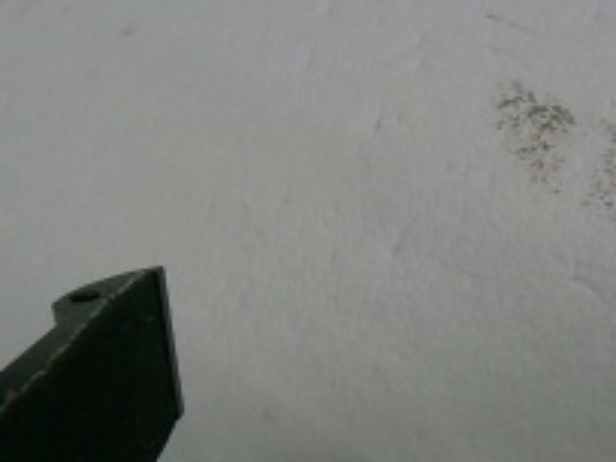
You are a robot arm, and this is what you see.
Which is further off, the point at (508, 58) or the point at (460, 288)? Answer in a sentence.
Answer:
Of the point at (508, 58) and the point at (460, 288), the more distant from the viewpoint is the point at (508, 58).
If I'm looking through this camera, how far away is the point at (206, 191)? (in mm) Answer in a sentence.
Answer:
Along the camera's viewing axis, the point at (206, 191) is 160 mm out.
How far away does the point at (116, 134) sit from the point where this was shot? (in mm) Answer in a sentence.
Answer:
The range from the camera to the point at (116, 134) is 176 mm.
